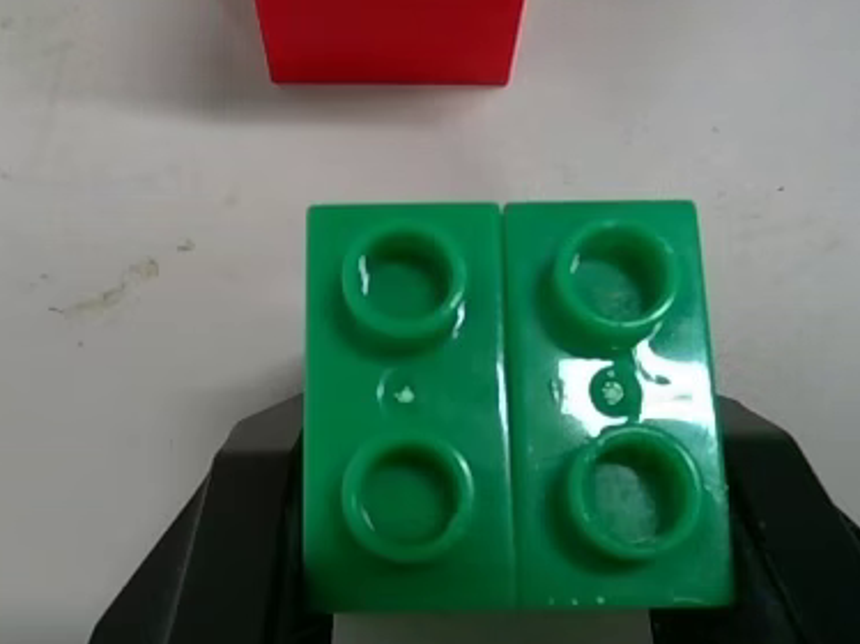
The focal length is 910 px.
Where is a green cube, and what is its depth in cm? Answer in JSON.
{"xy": [405, 502], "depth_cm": 7.3}
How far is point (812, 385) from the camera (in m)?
0.10
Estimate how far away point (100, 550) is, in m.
0.10
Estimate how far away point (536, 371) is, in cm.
7.6
